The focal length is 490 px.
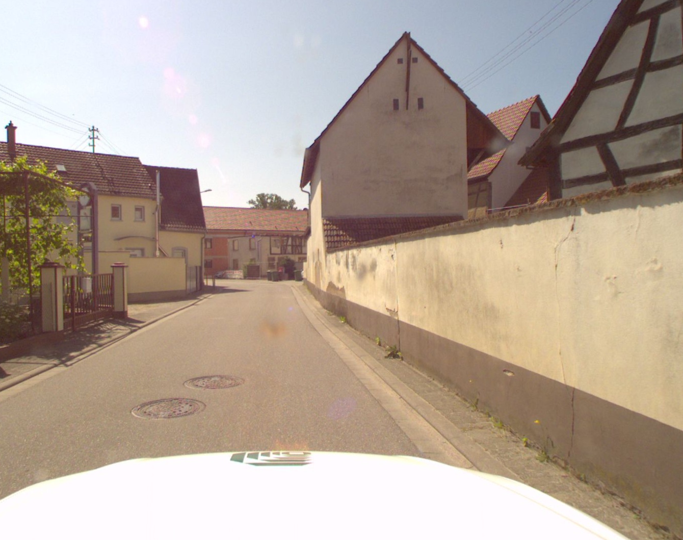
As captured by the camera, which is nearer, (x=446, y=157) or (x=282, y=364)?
(x=282, y=364)

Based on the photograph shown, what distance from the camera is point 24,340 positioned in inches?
353

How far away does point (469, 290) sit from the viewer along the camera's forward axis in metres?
5.37

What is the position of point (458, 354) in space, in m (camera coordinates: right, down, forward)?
(1.23, 0.92, 5.76)

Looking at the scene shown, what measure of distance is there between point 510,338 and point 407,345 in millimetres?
3189

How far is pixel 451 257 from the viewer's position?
582 cm

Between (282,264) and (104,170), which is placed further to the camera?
(282,264)

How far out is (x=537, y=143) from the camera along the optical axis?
10.2 meters

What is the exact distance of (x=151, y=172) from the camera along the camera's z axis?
108ft

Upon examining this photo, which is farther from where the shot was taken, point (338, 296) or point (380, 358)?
point (338, 296)

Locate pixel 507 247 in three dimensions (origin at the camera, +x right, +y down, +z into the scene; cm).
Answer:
(138, -19, 453)

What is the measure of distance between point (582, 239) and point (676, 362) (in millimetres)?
982

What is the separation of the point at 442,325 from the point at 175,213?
28.5m

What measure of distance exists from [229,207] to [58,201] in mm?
61089

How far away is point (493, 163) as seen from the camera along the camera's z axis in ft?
96.6

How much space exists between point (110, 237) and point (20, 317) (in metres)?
20.2

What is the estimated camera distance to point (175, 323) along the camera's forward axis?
1399 cm

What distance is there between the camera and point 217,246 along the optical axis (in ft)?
225

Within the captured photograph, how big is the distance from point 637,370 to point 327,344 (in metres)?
6.86

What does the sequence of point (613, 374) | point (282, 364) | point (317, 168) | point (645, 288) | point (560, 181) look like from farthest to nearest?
point (317, 168) → point (560, 181) → point (282, 364) → point (613, 374) → point (645, 288)

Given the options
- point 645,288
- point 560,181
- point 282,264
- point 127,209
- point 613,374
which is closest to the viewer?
point 645,288

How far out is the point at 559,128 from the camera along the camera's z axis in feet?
32.9

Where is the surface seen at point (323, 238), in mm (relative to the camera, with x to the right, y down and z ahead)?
(-718, -1048, 16774)
